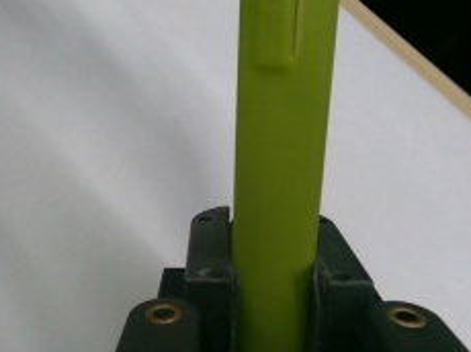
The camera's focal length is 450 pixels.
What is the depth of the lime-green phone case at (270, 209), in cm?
8.0
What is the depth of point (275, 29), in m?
0.07
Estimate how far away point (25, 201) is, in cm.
16.8
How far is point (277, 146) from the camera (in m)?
0.07
